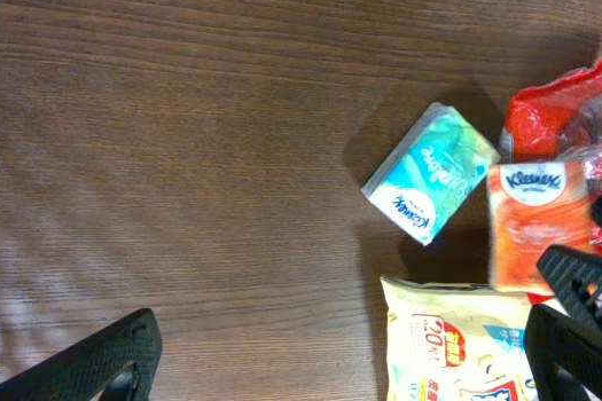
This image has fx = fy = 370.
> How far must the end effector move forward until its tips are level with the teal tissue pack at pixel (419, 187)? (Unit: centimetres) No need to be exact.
approx. 14cm
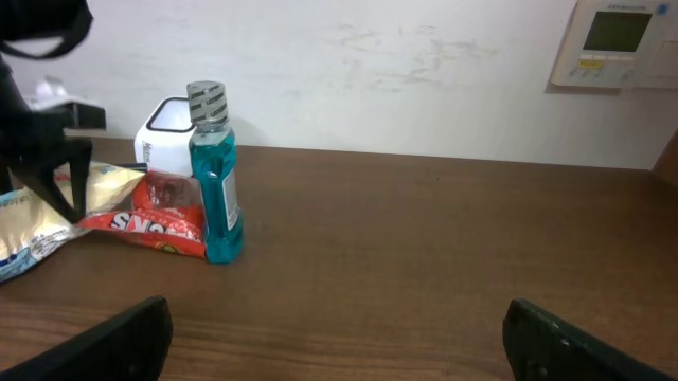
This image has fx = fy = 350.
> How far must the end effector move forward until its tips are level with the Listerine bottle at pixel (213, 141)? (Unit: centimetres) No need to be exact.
approx. 22cm
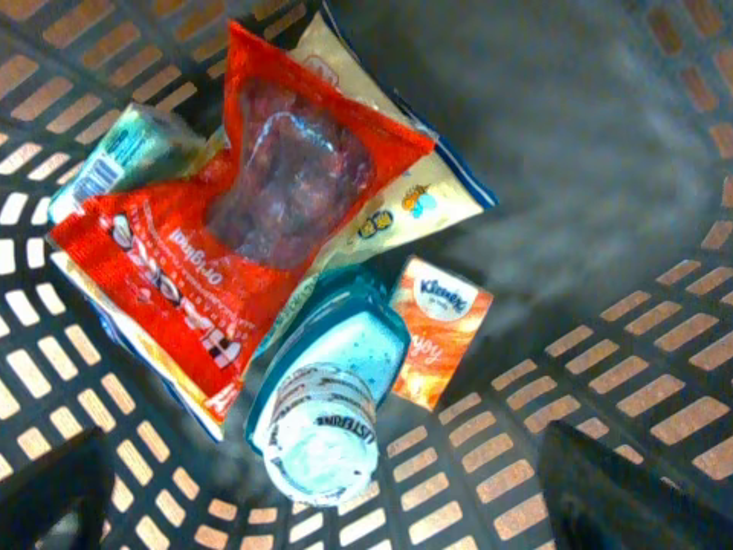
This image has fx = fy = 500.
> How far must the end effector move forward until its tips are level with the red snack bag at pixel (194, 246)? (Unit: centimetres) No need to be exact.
approx. 12cm
